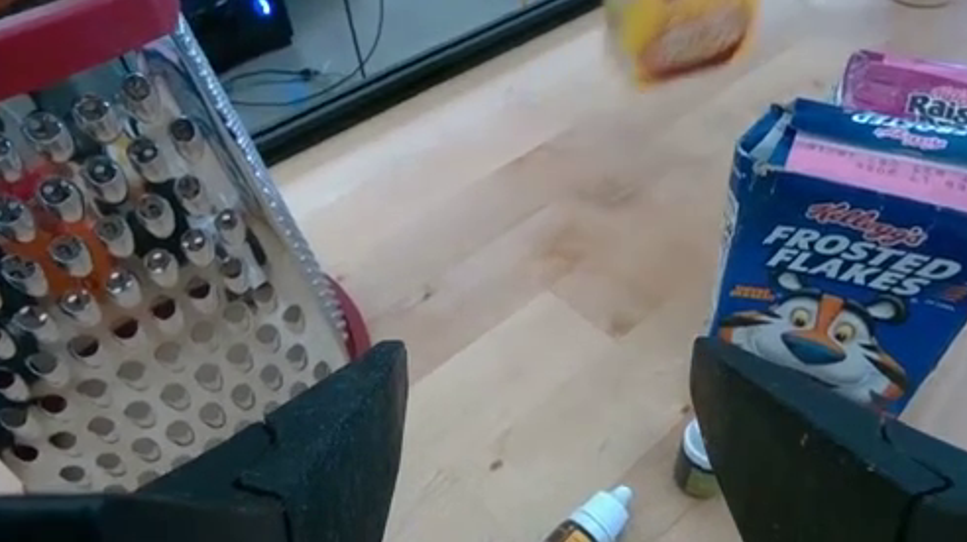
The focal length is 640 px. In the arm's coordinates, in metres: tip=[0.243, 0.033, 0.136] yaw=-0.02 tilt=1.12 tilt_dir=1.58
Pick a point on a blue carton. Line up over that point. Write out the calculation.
Blue carton: at (867, 315)
Going straight down, the gripper lands: below the picture
Offset right in the picture ≈ 0.112 m
Offset up in the picture ≈ 0.068 m
Picture right, in the arm's axes = (cos(yaw), sin(yaw)) = (cos(-0.02), sin(-0.02)) = (1.000, -0.020)
Picture up, in the arm's axes = (-sin(yaw), cos(yaw)) = (0.020, 1.000)
Move = offset right × picture right + offset up × picture up = 0.112 × (1.000, -0.020) + 0.068 × (0.020, 1.000) = (0.113, 0.066) m
Goal = tip + move = (0.243, 0.033) + (0.113, 0.066) = (0.356, 0.099) m
Length of the move = √(0.113² + 0.066²) = 0.131 m
Lined up already (within 0.02 m)? 0.131 ≥ 0.02, so no
